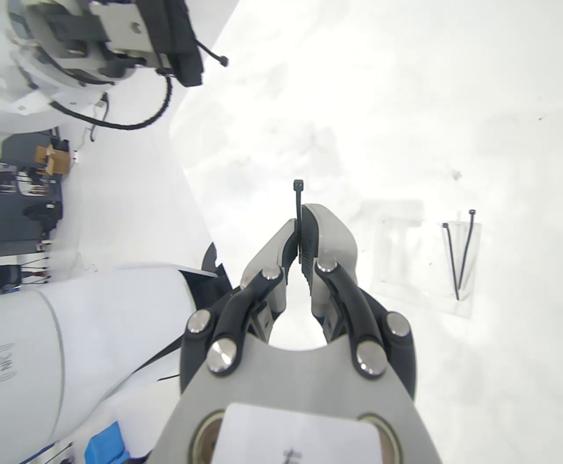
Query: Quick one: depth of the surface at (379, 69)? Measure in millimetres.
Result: 263
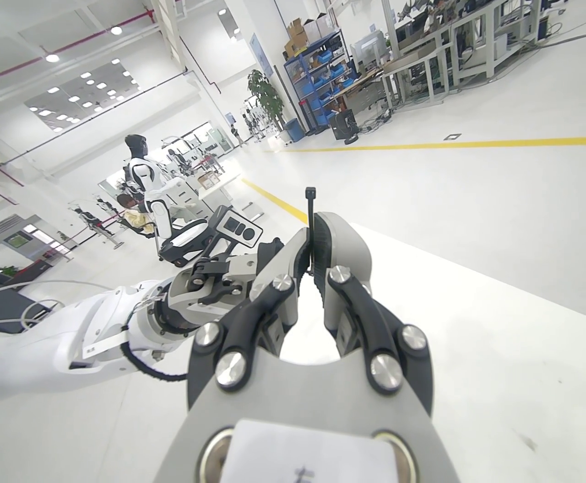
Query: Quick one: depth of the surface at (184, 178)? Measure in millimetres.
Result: 2673
